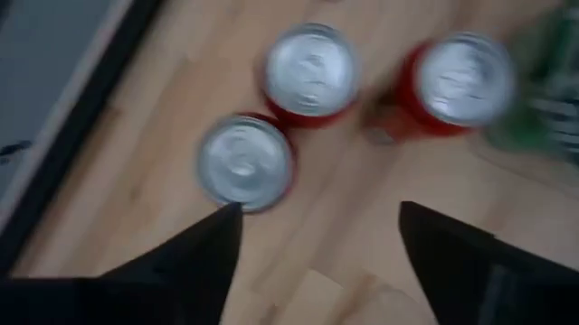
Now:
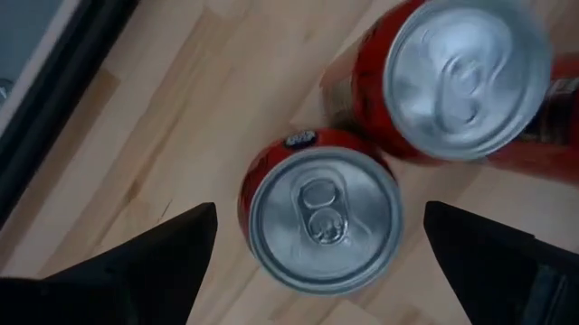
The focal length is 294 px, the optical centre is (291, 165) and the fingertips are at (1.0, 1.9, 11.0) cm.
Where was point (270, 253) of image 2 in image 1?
[212, 187]
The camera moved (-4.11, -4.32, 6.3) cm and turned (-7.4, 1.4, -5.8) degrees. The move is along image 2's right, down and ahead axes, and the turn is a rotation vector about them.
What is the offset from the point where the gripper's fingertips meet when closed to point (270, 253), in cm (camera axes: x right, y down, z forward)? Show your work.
Same point in image 1: (212, 187)
Lens distortion: small
Without the rotation = (212, 187) rotated by (7.4, -1.4, 5.8) degrees = (204, 141)
Shift in y = 141 − 253 = -112 px
Pixels from centre = 141 − 165 = -24 px
Depth = (focal length × move down − pixels from centre × move ahead) / shift = (294 × (-4.32) − (-24) × 6.3) / (-112) = (-1270.08 − (-151.2)) / (-112) = -1118.88 / (-112) = 10.0 cm
Right of the camera = (x − centre x) × depth / focal length = (270 − 291) × 10.0 / 294 = -0.7 cm
Down from the camera = (y − centre y) × depth / focal length = (253 − 165) × 10.0 / 294 = 3.0 cm
From the fingertips = (right, down, depth) − fingertips = (-0.7, 3.0, 10.0) − (1.0, 1.9, 11.0) = (-1.7, 1.1, -1.0) cm
Between the fingers? yes
